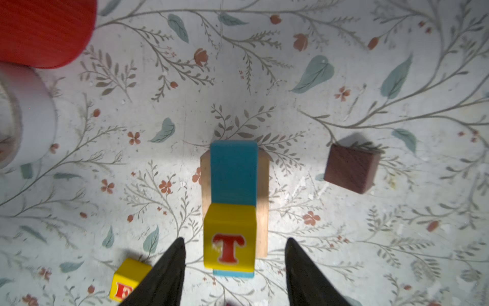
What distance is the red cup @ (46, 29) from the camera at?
~115 millimetres
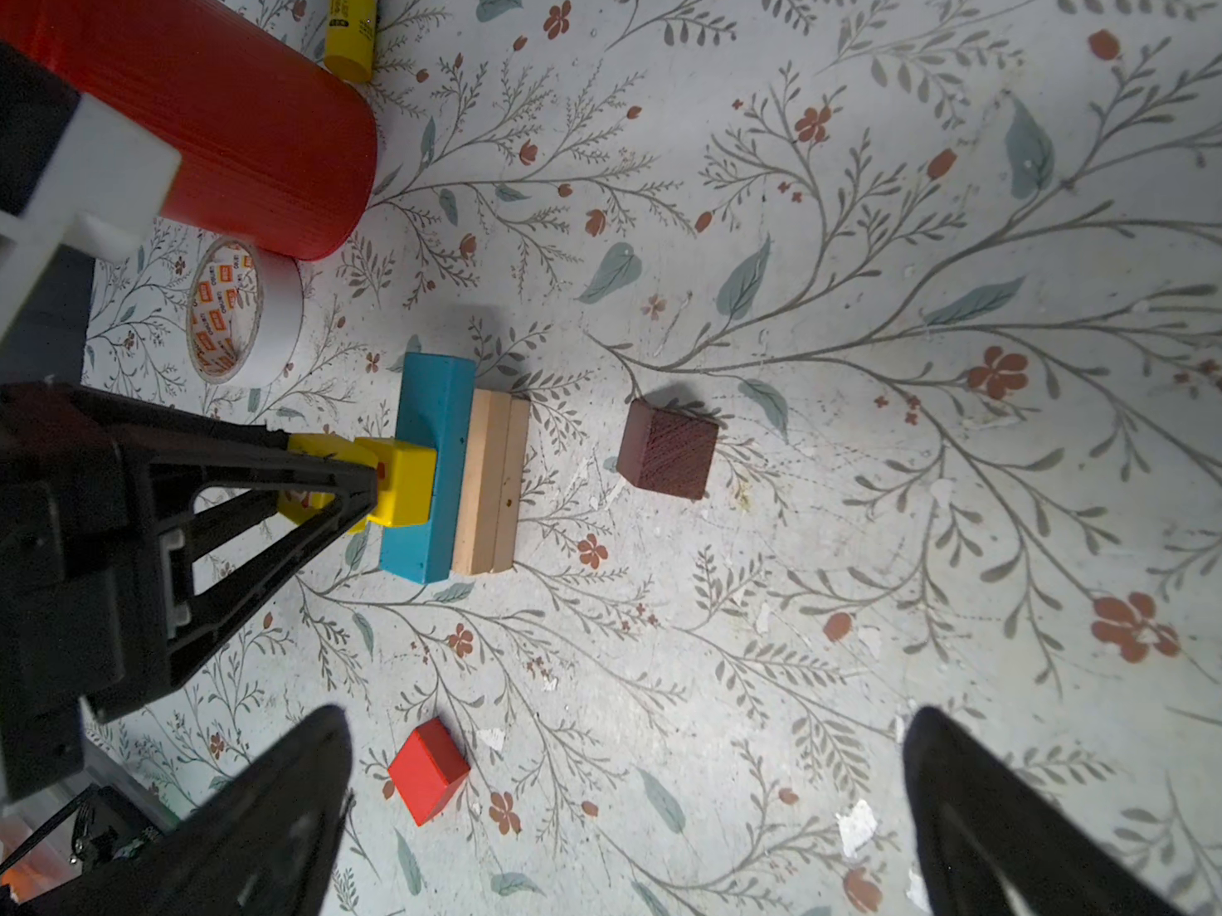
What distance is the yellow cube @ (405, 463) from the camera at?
~217 millimetres
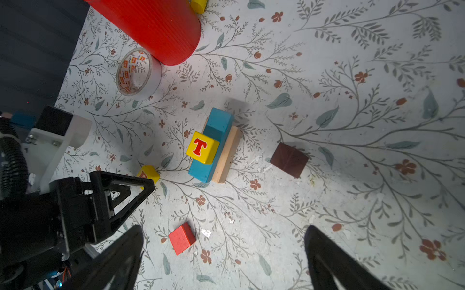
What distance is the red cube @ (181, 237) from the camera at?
~239 millimetres
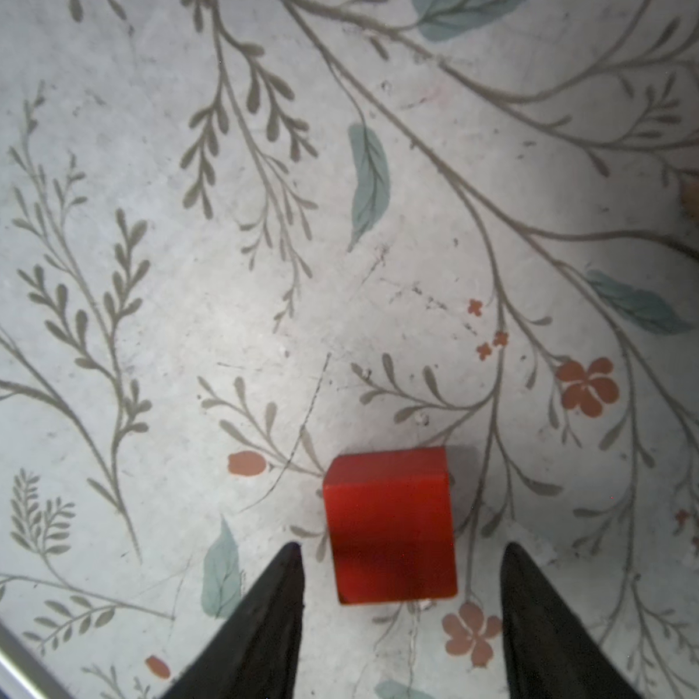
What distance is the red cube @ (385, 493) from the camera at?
~90 millimetres
